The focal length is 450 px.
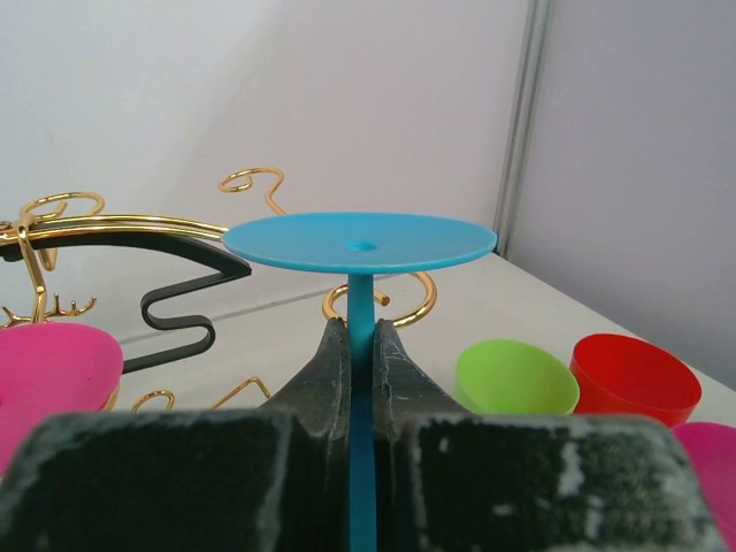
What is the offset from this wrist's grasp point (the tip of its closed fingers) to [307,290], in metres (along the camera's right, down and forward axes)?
(-0.103, 0.004, 0.589)

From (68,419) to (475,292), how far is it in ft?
2.423

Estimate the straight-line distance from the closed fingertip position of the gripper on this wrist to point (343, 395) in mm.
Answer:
56

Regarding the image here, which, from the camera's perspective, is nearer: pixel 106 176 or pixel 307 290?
pixel 106 176

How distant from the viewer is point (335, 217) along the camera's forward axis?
15.4 centimetres

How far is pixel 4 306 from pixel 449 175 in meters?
0.666

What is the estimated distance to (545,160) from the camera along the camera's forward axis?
0.778 metres

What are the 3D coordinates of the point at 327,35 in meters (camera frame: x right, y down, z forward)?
(-0.058, -0.316, 0.582)

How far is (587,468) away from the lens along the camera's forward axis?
0.032 meters

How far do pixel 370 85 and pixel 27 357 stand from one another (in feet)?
1.938

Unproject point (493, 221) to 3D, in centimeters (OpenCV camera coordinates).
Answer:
(24.3, -11.0, 88.8)

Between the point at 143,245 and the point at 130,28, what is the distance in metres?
0.389

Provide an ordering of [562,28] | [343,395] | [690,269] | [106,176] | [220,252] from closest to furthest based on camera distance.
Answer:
[343,395], [220,252], [106,176], [690,269], [562,28]

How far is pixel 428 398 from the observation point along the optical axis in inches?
3.34

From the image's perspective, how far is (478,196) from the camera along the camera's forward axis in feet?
2.753

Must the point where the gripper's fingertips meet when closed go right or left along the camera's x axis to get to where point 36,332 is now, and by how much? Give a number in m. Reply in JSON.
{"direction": "left", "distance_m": 0.116}

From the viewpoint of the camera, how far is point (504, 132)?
80.2 cm

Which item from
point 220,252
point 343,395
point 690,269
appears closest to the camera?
point 343,395

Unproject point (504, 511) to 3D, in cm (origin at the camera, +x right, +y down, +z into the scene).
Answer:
(0.9, 1.6, 3.0)

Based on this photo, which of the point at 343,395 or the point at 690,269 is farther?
the point at 690,269

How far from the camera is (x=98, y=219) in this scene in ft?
0.712

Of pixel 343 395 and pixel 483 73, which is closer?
pixel 343 395

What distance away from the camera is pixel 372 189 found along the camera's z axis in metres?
0.719

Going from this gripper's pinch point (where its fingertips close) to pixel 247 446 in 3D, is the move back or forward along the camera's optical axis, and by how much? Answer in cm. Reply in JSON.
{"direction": "back", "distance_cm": 11.4}

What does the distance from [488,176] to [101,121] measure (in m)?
0.617

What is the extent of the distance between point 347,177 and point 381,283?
18.8 cm

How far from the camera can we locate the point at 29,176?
49.3 centimetres
